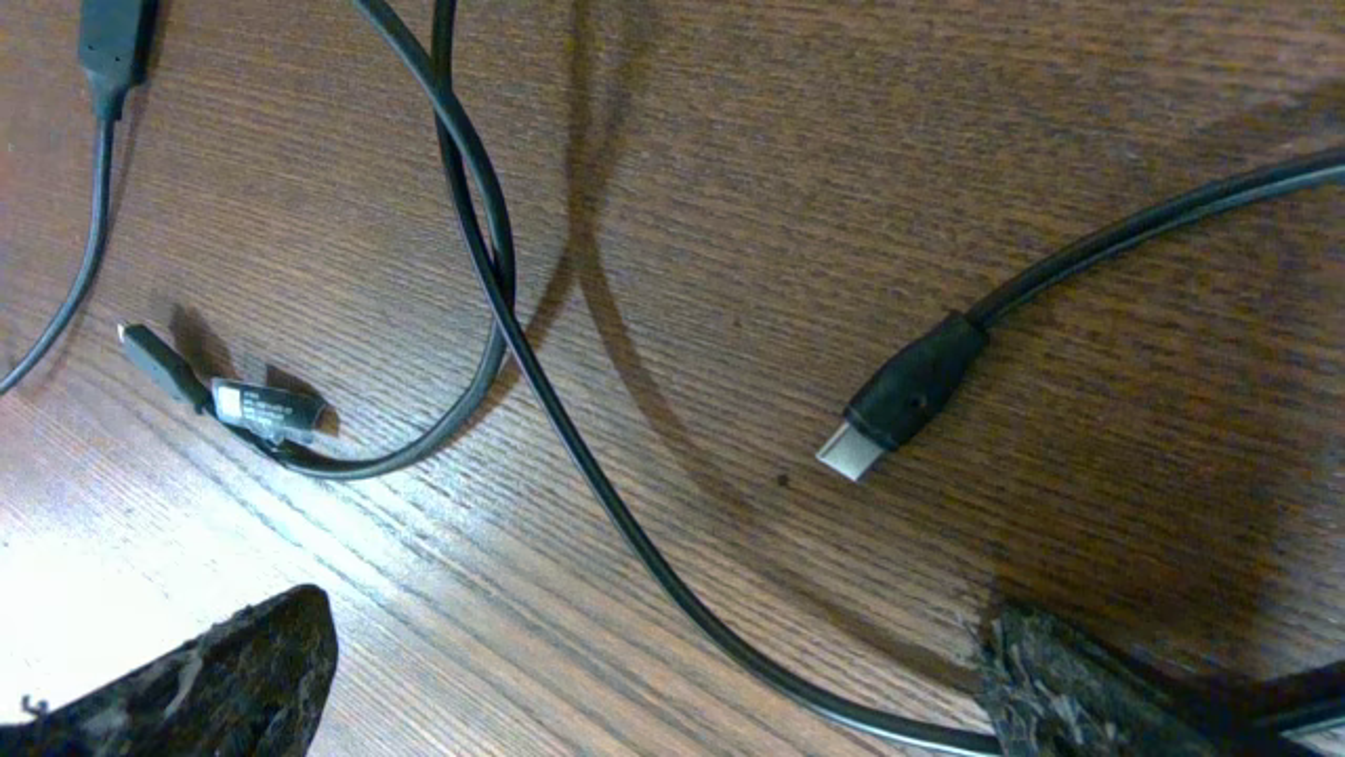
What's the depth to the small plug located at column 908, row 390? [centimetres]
9.4 centimetres.
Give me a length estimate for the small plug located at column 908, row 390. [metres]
0.028 metres.
